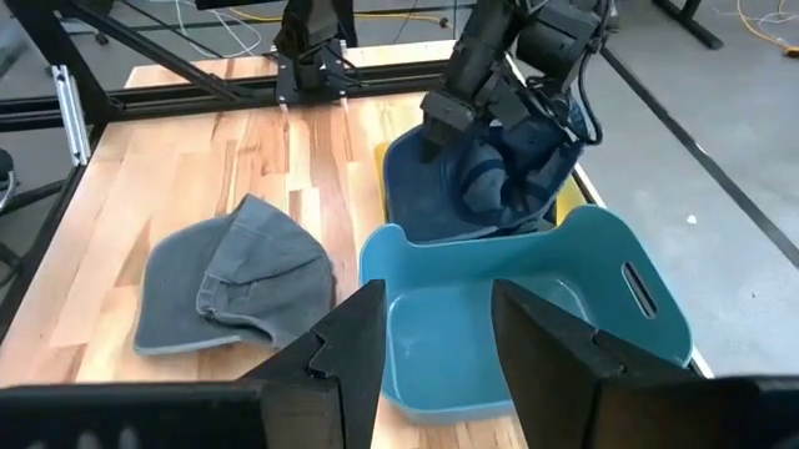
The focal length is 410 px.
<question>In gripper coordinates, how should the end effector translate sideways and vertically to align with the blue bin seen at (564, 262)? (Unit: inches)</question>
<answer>To center the blue bin seen at (564, 262) on the tool axis, the gripper moves 7.0 inches to the right and 6.1 inches down.</answer>
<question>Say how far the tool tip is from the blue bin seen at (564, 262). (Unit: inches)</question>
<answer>I estimate 16.2 inches.</answer>
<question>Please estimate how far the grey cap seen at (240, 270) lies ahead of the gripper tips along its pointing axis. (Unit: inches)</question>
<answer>The grey cap seen at (240, 270) is 13.6 inches ahead.</answer>
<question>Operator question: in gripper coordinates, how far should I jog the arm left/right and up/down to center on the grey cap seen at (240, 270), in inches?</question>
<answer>The in-plane displacement from the gripper axis to the grey cap seen at (240, 270) amounts to 8.4 inches to the left and 6.6 inches down.</answer>
